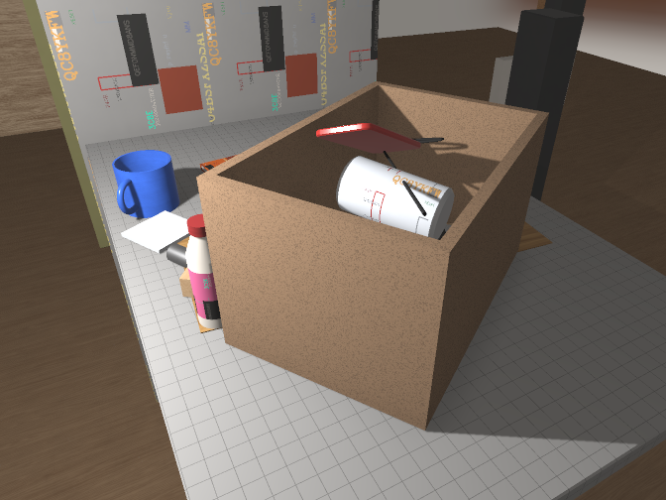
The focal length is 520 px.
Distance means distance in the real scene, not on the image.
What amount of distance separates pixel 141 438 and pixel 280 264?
1.200 meters

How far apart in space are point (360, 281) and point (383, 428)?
0.555ft

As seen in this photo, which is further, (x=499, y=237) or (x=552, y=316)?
(x=552, y=316)

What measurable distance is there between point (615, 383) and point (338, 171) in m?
0.442

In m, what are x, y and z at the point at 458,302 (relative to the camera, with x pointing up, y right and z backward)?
(-0.050, 0.119, -0.490)

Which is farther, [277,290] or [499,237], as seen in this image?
[499,237]

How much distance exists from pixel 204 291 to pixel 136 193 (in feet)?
1.050

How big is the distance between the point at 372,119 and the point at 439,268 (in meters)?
0.424

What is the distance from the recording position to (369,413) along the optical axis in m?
0.549

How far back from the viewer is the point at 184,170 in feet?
3.414

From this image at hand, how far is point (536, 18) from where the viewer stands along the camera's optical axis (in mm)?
1653

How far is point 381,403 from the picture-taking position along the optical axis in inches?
21.31

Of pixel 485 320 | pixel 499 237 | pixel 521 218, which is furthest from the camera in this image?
pixel 521 218

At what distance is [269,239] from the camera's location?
1.659 feet

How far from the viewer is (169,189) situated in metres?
0.889

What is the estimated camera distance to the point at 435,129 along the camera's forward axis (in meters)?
0.756

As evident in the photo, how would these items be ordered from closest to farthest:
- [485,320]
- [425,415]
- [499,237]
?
[425,415] → [499,237] → [485,320]

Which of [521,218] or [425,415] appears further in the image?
[521,218]

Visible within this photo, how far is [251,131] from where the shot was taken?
1.209m

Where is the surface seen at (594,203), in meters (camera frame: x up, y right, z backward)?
(0.236, 1.336, -2.577)

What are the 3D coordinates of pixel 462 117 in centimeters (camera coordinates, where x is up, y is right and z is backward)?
(18.7, 18.3, -72.6)

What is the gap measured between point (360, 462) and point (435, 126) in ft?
1.566

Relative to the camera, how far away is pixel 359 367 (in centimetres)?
53.1
